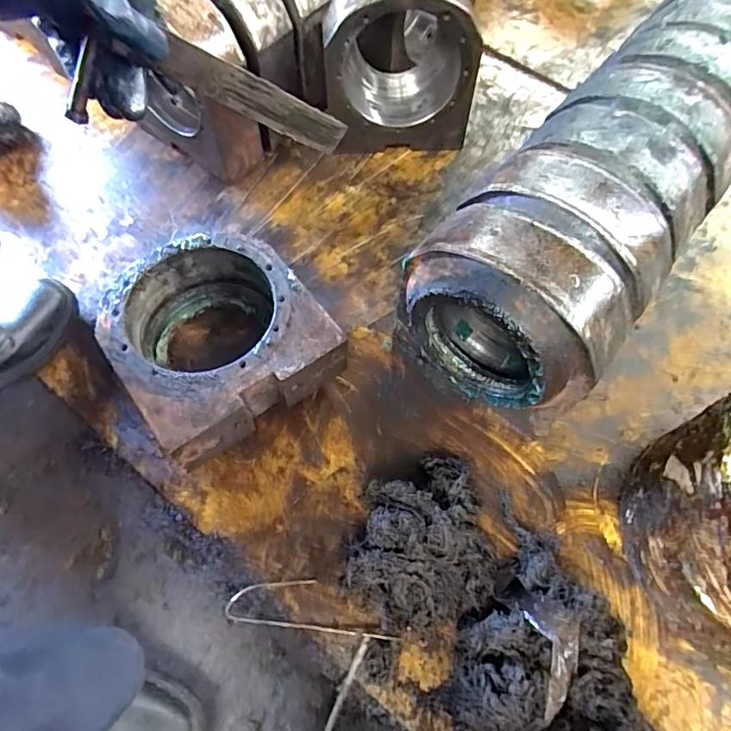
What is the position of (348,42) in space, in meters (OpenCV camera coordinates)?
(-0.024, -0.452, 0.695)

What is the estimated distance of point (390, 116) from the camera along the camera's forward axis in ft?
2.71

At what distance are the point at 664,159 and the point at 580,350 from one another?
0.24 meters

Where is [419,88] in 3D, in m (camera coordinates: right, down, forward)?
(0.090, -0.463, 0.829)

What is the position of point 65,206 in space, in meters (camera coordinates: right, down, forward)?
(-0.467, -0.247, 0.771)

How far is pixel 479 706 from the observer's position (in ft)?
1.49

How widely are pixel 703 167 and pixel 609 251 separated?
18.3cm

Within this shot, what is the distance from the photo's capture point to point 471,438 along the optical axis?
62.4 centimetres

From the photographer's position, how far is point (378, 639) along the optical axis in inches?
20.09

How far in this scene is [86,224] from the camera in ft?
2.50

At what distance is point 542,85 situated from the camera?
3.051ft

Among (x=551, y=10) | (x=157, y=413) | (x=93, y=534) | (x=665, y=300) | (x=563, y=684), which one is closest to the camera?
(x=563, y=684)

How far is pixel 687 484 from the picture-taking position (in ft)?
1.51

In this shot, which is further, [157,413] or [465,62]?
[465,62]

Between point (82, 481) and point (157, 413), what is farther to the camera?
point (82, 481)

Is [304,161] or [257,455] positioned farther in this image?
[304,161]

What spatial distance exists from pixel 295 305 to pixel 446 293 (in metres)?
0.20

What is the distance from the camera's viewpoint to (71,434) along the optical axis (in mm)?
605

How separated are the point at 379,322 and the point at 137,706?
1.648 feet

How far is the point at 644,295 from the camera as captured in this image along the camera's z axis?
49.8 cm

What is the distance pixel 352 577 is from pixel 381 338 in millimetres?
320

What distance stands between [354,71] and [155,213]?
0.40 m

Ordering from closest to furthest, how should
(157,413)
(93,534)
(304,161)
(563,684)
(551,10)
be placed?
(563,684) → (157,413) → (93,534) → (304,161) → (551,10)
